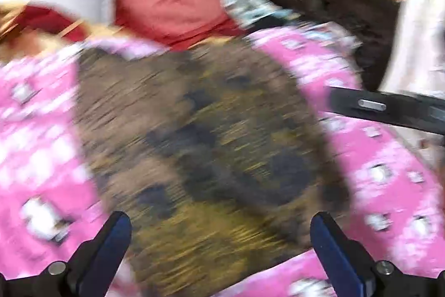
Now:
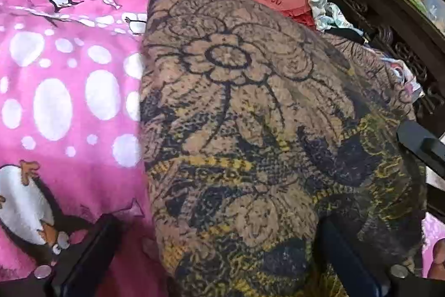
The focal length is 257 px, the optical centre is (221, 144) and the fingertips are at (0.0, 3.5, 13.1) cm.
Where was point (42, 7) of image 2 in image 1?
[12, 106]
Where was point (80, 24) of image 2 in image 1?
[40, 116]
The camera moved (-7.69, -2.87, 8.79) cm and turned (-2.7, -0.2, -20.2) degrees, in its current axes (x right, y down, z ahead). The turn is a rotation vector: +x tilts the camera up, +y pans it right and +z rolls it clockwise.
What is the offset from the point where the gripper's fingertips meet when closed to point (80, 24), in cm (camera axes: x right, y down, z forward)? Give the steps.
Match in image 1: (40, 116)
Lens distortion: too large to triangulate
Depth by eye ≈ 12.2 cm
Right of the camera ≈ -8.3 cm
Down from the camera ≈ -7.0 cm
Offset = (right, down, depth) − fingertips = (-8.3, -7.0, 12.2) − (0.0, 3.5, 13.1) = (-8.3, -10.5, -0.9) cm
Between the fingers? no
